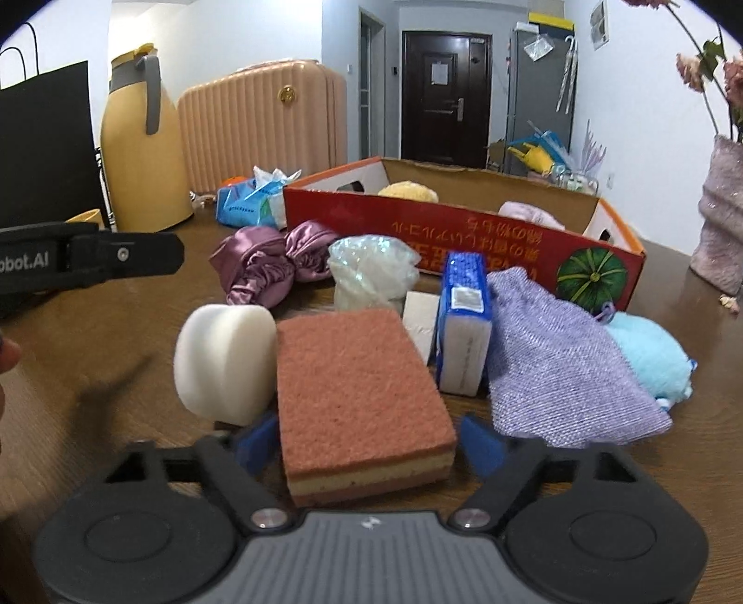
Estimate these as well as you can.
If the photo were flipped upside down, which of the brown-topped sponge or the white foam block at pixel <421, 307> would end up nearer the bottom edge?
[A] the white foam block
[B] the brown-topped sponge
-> [A]
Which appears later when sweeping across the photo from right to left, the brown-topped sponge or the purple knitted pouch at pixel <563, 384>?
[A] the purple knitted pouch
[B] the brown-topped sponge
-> [B]
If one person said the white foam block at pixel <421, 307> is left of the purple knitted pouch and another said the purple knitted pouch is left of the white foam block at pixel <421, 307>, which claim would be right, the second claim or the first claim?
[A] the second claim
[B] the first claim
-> [B]
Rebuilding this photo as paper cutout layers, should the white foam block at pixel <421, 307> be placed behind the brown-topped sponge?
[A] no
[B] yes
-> [B]
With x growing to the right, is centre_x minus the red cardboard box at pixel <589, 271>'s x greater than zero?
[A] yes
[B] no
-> [B]
